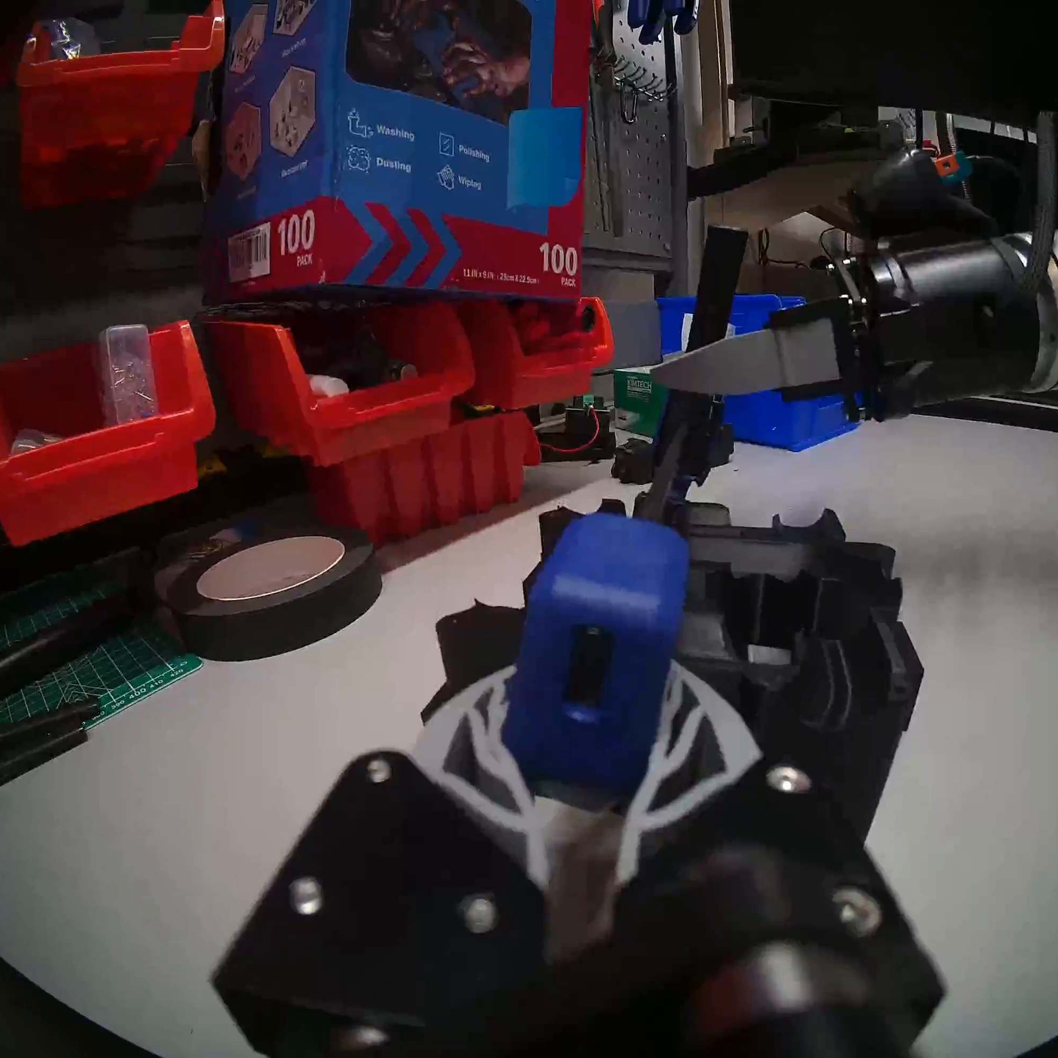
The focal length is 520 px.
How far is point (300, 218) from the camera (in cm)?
20.6
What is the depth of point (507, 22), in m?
0.227
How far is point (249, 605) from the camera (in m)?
0.229
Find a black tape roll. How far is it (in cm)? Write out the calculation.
Pixel: (266, 596)
Endpoints: (176, 621), (376, 563)
Size in the image = √((376 − 176)² + (621 − 563)²) = 208 px
Physical size ≈ 10.0 cm
Distance from the camera = focal length × physical size / size in the image = 520 × 10.0 / 208 = 25.0 cm
